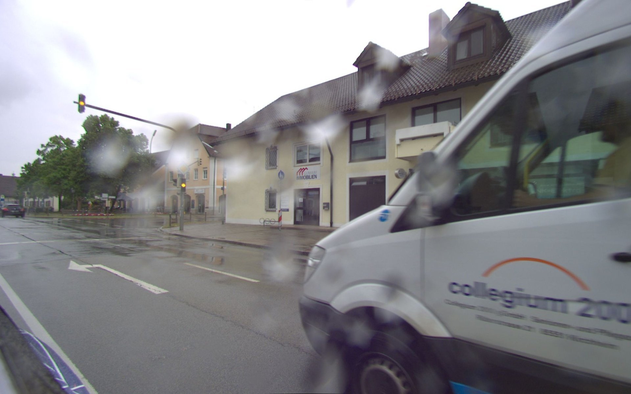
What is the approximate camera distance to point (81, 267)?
24.5ft

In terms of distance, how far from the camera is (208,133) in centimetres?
4922

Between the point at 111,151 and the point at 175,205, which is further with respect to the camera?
the point at 175,205

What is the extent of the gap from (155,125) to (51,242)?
8.64 meters

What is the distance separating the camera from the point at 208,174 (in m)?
45.7

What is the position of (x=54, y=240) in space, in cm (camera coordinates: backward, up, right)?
(-1309, -173, -1022)

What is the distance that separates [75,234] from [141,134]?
35.8 m

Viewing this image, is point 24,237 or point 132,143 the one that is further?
point 132,143

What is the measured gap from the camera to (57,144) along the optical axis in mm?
64728

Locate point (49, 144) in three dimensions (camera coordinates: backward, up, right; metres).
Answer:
(-64.83, 9.95, -51.56)

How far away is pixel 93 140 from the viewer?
4230cm

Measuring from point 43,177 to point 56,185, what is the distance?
8829mm

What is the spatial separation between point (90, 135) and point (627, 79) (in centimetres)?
5082

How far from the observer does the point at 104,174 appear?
42111 mm

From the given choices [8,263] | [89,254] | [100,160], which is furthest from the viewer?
[100,160]

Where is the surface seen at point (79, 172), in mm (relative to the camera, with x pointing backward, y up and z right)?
(-42078, 2878, -29732)

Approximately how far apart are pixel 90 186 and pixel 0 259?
40235 mm

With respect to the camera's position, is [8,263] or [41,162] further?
[41,162]

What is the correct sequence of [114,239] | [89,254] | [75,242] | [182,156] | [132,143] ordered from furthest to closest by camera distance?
[182,156] → [132,143] → [114,239] → [75,242] → [89,254]

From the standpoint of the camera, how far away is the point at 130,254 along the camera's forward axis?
31.1 feet

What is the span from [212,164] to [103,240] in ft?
107

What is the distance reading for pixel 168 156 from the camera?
52013 millimetres

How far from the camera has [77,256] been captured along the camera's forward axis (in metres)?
9.23
